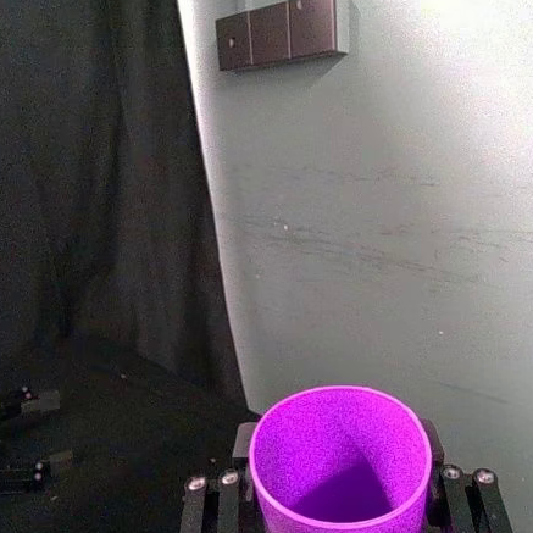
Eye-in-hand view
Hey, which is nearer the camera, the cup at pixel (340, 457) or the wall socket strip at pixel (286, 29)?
cup
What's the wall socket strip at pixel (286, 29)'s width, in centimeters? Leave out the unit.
9.2
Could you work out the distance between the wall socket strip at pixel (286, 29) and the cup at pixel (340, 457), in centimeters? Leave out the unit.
76.0
